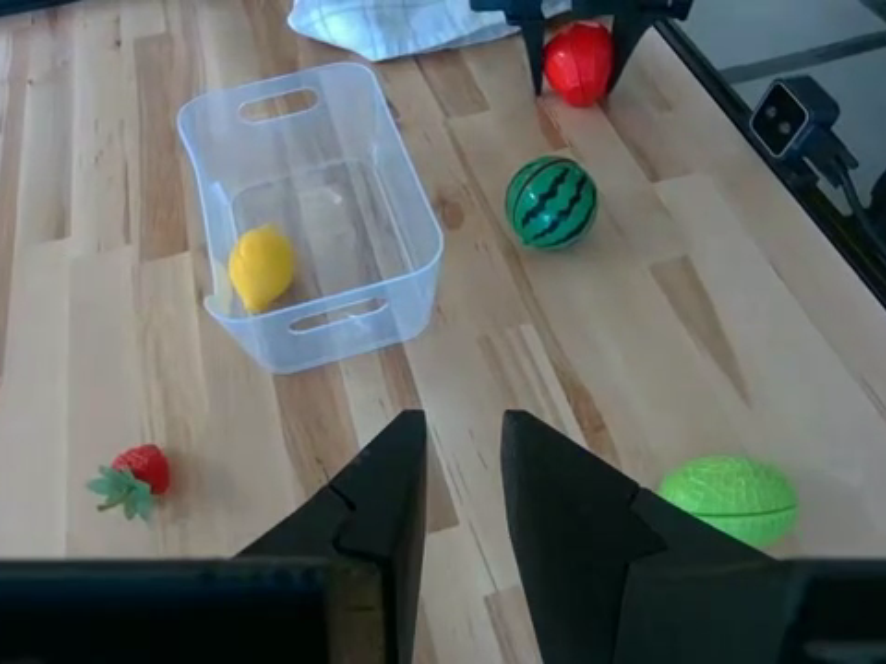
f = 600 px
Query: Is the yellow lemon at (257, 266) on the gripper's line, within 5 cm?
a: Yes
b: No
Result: b
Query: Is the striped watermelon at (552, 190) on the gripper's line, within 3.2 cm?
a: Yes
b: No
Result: b
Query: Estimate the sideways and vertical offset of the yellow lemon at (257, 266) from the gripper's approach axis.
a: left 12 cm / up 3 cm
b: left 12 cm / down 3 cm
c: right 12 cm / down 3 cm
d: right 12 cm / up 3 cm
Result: b
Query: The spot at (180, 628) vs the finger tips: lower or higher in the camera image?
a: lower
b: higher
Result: a
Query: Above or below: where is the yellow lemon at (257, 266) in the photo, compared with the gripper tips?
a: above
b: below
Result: a
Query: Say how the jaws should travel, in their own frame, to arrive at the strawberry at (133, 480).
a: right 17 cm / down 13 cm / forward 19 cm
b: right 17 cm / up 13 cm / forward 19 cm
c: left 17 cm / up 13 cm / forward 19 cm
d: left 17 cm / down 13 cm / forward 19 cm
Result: d
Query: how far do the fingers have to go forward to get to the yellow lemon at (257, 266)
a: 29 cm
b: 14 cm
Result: a
